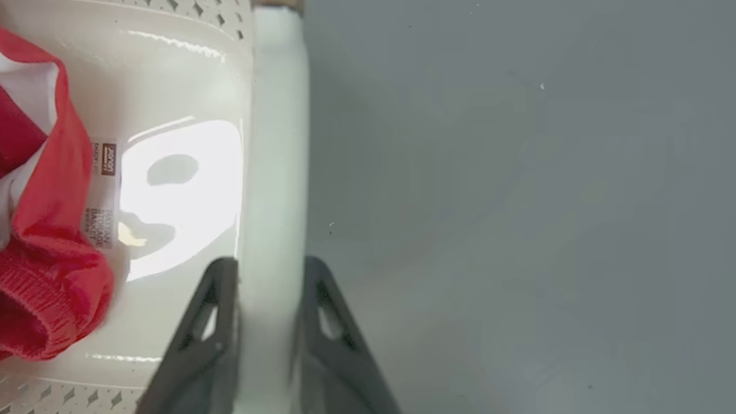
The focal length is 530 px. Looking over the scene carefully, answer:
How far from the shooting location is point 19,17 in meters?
0.201

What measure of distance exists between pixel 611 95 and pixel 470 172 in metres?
0.077

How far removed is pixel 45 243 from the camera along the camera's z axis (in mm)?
195

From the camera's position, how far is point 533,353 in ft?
0.931

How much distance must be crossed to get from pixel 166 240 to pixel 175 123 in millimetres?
53

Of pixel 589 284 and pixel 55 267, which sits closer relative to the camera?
pixel 55 267

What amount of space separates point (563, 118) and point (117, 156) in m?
0.212

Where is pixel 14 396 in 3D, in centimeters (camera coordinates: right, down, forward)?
(-15.2, 8.2, 20.1)

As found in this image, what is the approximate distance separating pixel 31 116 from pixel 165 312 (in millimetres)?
101

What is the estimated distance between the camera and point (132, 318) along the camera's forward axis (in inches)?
8.75

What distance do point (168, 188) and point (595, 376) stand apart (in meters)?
0.230

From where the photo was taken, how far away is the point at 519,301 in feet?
0.927

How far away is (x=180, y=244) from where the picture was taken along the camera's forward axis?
0.751 ft

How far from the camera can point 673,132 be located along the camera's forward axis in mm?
303

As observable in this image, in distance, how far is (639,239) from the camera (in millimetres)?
294

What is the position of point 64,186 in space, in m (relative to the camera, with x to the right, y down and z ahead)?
(-0.124, -0.009, 0.199)

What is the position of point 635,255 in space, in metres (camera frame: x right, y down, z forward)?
(0.130, 0.025, 0.294)

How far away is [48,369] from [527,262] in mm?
234

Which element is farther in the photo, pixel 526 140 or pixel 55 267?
pixel 526 140

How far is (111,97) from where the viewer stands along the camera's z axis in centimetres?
21.5
